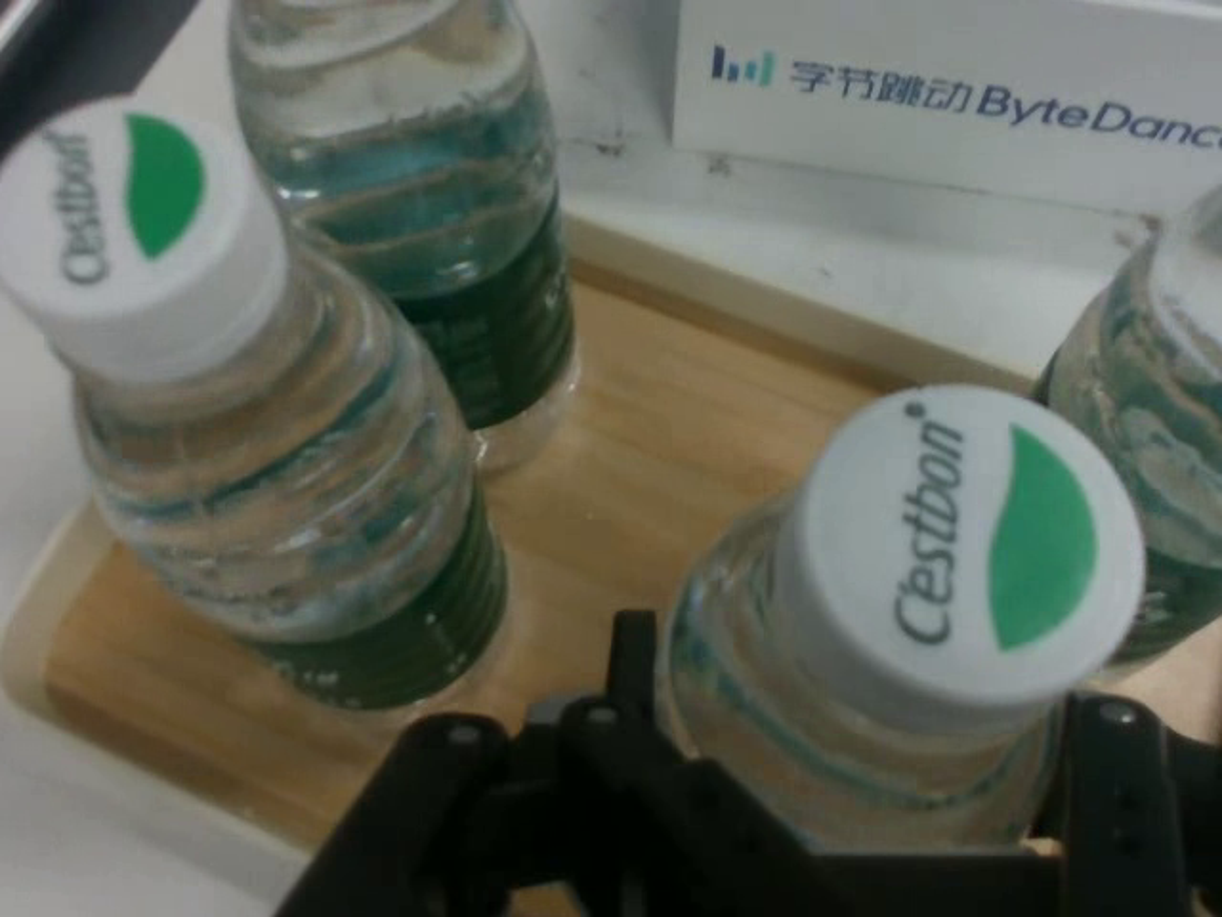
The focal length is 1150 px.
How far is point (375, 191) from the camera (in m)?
0.205
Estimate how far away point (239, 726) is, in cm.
30.1
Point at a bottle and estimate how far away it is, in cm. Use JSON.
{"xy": [273, 434], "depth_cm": 16.1}
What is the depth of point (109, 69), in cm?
50.7
